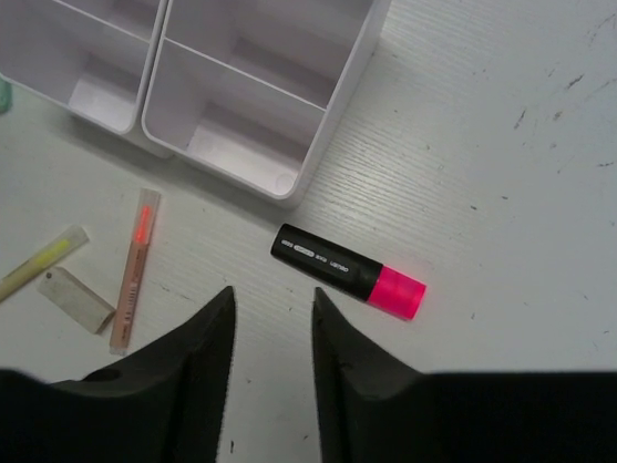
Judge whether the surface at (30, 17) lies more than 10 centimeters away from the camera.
Yes
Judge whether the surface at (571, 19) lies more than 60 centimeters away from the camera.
No
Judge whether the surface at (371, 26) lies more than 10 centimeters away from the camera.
Yes
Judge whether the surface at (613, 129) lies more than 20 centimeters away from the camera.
Yes
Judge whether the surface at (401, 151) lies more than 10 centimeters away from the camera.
Yes
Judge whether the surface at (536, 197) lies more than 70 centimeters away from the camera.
No
